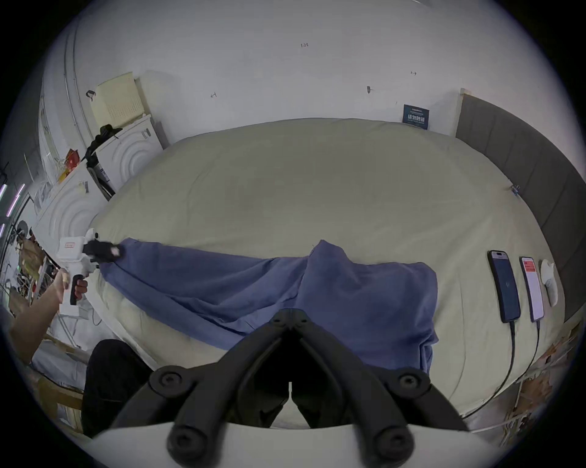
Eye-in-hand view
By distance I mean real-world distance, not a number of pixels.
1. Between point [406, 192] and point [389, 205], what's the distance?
Around 0.074 meters.
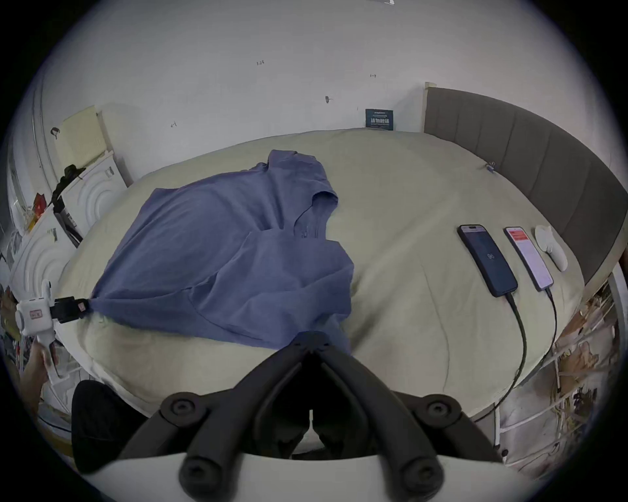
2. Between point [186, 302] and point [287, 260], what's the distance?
Around 0.151 meters.
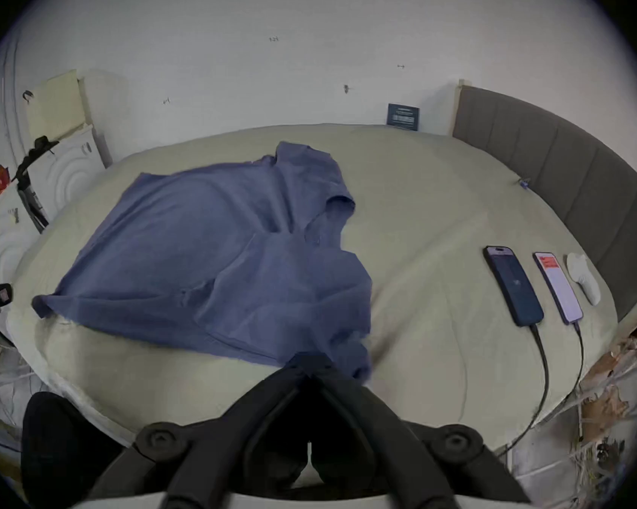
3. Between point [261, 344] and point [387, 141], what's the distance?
Around 0.754 meters.
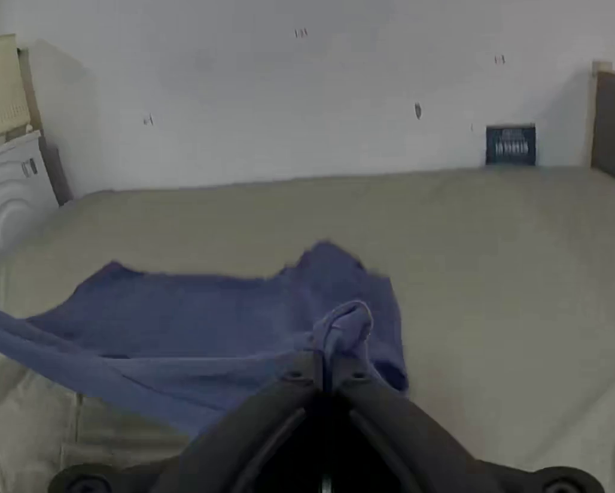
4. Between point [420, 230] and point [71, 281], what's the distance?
Around 0.780 meters.
